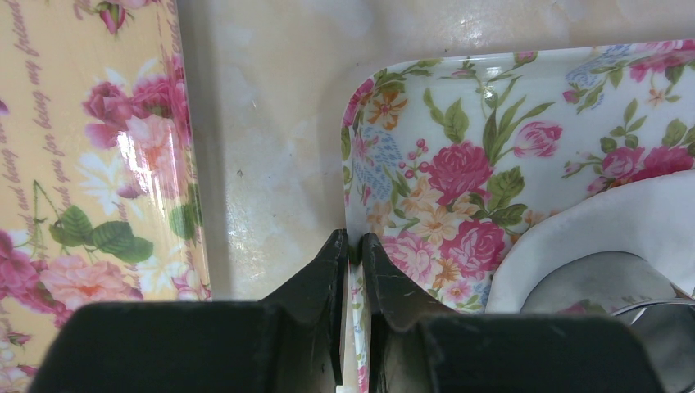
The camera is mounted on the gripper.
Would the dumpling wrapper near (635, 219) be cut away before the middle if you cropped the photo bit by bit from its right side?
yes
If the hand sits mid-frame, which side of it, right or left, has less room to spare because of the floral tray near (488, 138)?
right
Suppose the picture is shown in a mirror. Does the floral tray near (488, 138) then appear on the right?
no
